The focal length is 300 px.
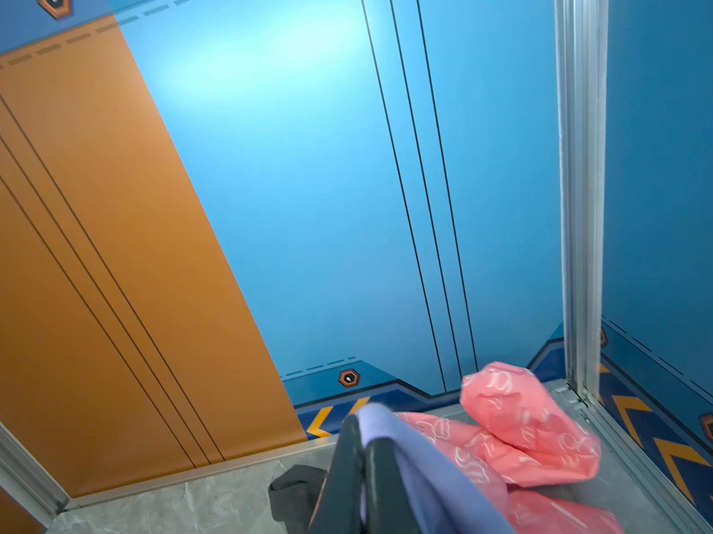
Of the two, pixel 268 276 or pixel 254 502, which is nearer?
pixel 268 276

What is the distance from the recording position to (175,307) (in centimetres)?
56.3

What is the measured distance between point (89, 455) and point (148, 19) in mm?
829

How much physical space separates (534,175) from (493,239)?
0.114 m

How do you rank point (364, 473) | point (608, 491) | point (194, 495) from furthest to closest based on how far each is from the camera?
point (194, 495)
point (608, 491)
point (364, 473)

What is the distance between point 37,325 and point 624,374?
1.047 m

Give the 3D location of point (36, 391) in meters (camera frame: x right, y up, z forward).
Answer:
(-0.645, -0.235, 0.632)

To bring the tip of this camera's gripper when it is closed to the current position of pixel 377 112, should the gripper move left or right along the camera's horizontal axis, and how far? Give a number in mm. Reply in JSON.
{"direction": "right", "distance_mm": 30}

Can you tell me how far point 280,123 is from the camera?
45.0 centimetres

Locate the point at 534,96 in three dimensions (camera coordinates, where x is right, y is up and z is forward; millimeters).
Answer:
(269, 241, 437)

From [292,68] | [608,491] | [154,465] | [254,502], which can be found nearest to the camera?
[292,68]

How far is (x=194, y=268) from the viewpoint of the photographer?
0.535 metres

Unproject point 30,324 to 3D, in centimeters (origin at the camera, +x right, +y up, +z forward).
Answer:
(-59.8, -9.8, 57.4)

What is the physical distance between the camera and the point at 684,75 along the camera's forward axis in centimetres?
30.0

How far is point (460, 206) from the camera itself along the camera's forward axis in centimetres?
49.8

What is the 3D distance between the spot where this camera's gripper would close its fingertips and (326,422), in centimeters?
64.0

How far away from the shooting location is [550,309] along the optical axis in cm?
57.0

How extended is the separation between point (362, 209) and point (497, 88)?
0.263 meters

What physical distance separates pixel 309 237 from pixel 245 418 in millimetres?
415

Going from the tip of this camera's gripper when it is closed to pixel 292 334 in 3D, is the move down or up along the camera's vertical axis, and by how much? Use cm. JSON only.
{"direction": "down", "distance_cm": 7.3}

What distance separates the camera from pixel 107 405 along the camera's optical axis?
64.7cm

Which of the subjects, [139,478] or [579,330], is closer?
[579,330]

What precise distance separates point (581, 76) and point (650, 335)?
0.363 m

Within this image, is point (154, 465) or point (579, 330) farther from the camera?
point (154, 465)

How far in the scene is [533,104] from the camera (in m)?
0.442

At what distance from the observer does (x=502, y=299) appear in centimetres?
56.3

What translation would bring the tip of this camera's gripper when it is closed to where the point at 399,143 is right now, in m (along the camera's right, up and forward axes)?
(0.066, 0.228, 0.366)
